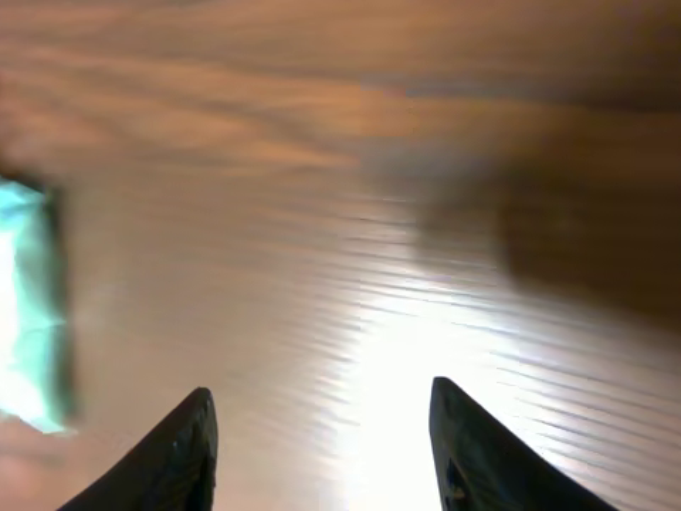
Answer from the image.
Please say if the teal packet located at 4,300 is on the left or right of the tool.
Left
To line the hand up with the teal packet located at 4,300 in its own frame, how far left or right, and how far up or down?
Left 14.0 cm / down 3.4 cm
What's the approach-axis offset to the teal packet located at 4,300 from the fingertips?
10.7 cm
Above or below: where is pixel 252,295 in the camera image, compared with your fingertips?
Above
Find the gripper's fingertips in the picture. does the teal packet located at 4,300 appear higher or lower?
Higher
